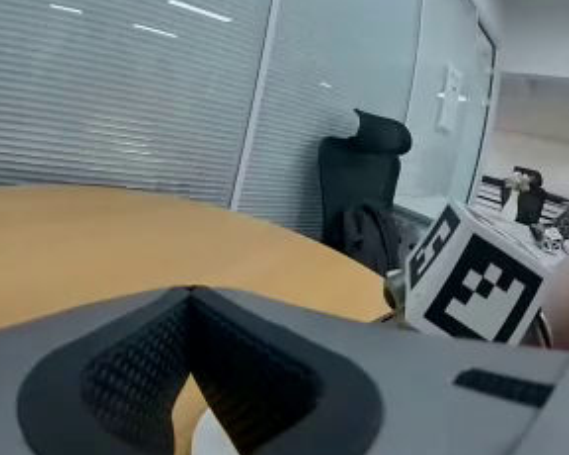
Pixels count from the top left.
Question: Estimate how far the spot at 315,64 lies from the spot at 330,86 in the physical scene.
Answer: They're about 12.7 centimetres apart.

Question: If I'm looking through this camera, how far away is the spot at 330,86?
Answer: 113.8 centimetres.

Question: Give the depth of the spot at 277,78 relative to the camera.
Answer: Roughly 95.5 centimetres from the viewpoint.

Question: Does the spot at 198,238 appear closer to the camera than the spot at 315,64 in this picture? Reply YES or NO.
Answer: YES

